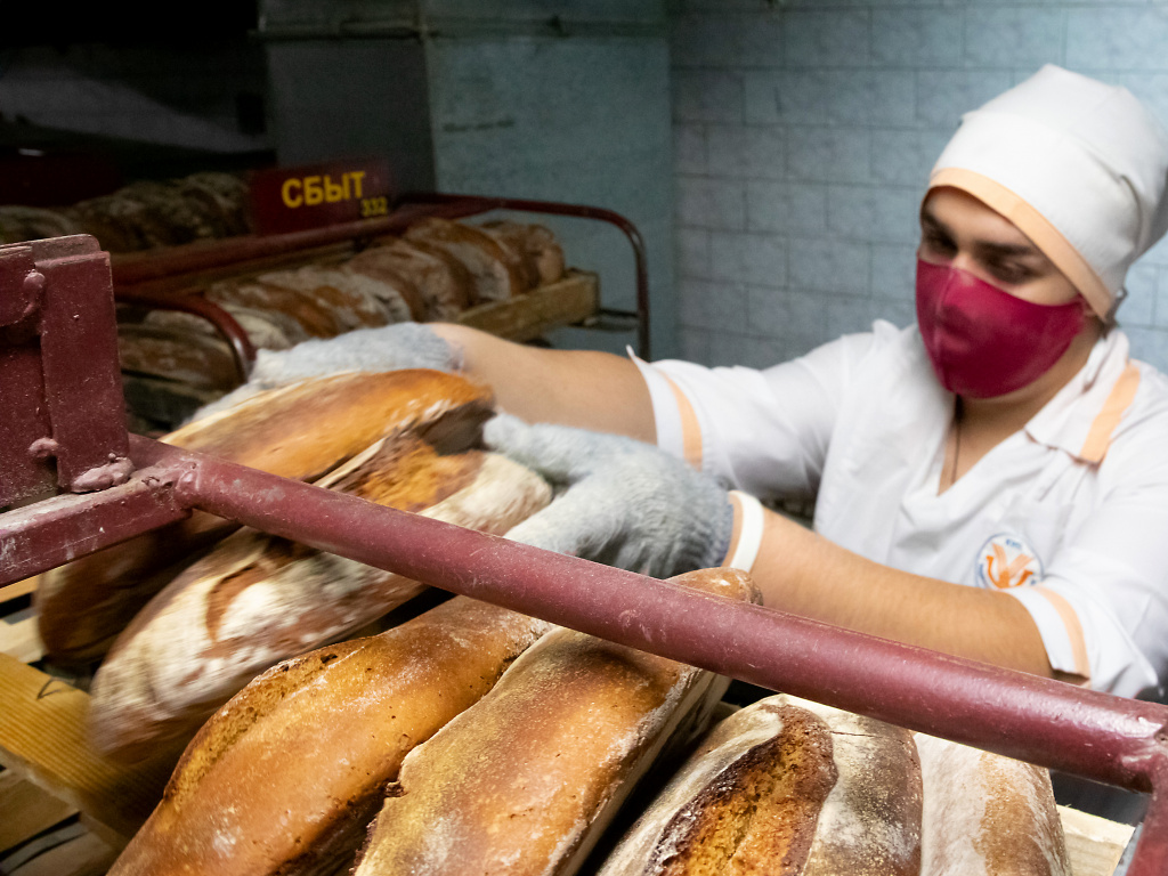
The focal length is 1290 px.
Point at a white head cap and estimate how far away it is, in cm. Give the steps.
Pixel: (1070, 173)
Edges: (972, 111), (1160, 236)
Apparent span = sqrt((1160 - 972)^2 + (236 - 111)^2) = 226 px
Actual span: about 21.3 cm
Depth = focal length * actual span / apparent span = 1290 * 21.3 / 226 = 121.6 cm
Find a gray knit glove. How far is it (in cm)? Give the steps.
Pixel: (343, 359)
Edges: (191, 419), (449, 342)
Apparent span = sqrt((449 - 191)^2 + (419 - 342)^2) = 269 px
Actual span: about 18.7 cm
Depth = focal length * actual span / apparent span = 1290 * 18.7 / 269 = 89.7 cm
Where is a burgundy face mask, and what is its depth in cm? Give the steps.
Pixel: (988, 333)
Edges: (919, 313), (1063, 354)
Apparent span = sqrt((1063 - 919)^2 + (354 - 313)^2) = 150 px
Actual span: about 14.6 cm
Depth = focal length * actual span / apparent span = 1290 * 14.6 / 150 = 125.6 cm
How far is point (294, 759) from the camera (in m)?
0.58
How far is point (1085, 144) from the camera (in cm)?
120.2
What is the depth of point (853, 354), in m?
1.50
